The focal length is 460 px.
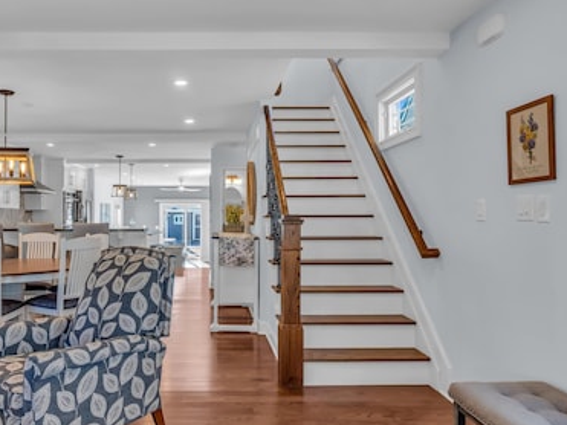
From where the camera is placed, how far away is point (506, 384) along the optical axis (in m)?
2.35

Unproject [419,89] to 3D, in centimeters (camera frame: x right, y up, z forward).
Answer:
(103, 96, 380)

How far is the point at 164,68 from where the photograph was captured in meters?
3.90

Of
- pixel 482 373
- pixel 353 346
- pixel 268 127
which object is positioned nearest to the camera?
pixel 482 373

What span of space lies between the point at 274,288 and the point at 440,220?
145 cm

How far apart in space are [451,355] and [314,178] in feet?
7.59

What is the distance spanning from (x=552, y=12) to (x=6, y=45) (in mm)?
3202

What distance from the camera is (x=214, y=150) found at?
807cm

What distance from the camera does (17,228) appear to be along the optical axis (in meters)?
6.37

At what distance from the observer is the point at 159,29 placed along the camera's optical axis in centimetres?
301

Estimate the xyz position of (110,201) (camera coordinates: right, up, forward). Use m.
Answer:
(-5.59, 0.37, 14.22)

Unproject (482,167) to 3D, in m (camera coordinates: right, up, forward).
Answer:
(1.18, 0.27, 3.02)

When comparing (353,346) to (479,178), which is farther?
(353,346)

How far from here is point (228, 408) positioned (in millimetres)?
2925

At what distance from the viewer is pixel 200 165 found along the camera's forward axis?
10.8 m

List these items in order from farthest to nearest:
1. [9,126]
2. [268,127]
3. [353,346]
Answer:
[9,126]
[268,127]
[353,346]

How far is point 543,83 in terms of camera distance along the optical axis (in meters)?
2.53

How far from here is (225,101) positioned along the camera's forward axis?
5148 millimetres

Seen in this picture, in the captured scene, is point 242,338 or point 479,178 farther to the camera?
point 242,338

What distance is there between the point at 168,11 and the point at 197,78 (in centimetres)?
151

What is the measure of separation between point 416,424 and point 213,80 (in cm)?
325

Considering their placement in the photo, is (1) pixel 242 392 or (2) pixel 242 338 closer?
(1) pixel 242 392

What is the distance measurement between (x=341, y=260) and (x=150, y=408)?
2.28 metres
